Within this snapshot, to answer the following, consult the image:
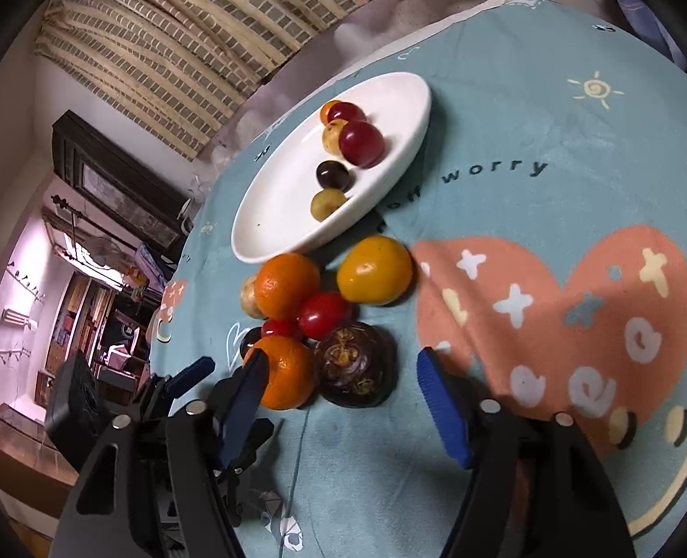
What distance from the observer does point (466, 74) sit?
192 mm

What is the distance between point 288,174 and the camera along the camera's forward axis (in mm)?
334

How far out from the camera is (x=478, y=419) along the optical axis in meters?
0.068

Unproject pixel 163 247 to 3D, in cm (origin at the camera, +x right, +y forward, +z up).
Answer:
(-131.3, 168.9, 23.3)

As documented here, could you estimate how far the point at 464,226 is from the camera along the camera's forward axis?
141mm

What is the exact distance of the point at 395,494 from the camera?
0.097 metres

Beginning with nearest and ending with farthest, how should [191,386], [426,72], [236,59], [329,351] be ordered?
[329,351] → [191,386] → [426,72] → [236,59]

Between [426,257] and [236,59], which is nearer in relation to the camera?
[426,257]

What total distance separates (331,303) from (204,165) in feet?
4.949

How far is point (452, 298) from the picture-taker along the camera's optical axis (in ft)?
0.379

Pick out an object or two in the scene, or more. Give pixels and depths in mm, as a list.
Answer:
- dark mangosteen (356,365): 125 mm
- white oval plate (275,213): 307 mm
- yellow fruit (373,269): 138 mm

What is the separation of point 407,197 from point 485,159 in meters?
0.062

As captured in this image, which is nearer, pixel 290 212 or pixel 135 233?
pixel 290 212

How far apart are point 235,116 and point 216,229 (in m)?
0.897

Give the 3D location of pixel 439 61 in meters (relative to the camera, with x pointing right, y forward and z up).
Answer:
(0.115, 0.238, 0.262)

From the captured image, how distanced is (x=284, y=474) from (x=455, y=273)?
15.8 centimetres

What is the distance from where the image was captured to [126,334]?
118.67 inches

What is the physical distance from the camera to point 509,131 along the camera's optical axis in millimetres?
140
